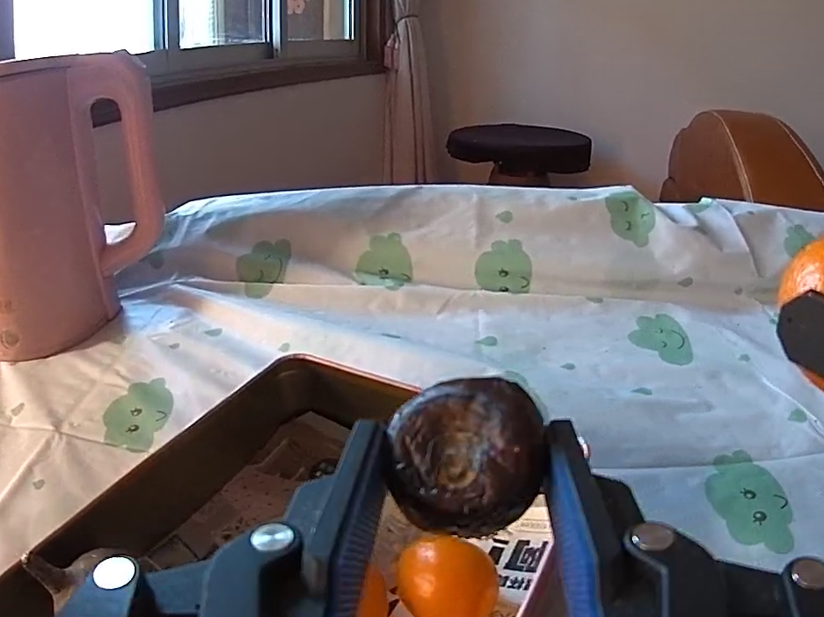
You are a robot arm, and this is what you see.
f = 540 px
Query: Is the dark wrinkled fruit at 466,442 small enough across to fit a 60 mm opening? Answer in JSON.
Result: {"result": true}
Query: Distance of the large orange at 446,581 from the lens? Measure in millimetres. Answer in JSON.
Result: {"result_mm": 159}
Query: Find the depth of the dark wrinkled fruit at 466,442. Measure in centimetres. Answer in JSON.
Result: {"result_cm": 10.8}
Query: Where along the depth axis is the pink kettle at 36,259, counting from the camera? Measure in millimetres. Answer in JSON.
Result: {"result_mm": 292}
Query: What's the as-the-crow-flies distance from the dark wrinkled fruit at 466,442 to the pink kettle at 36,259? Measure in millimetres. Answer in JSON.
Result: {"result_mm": 358}
